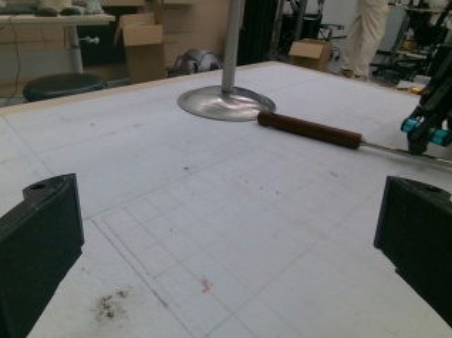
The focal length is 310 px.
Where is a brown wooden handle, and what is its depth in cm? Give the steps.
Location: (347, 138)
Edges: (257, 116), (359, 142)
Size in the image = sqrt((359 - 257)^2 + (142 - 116)^2) = 105 px
True size: about 12.7 cm
Distance from the camera = focal length * true size / size in the image = 310 * 12.7 / 105 = 37.5 cm
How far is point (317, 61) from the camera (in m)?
2.491
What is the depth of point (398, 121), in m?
0.457
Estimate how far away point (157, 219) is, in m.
0.240
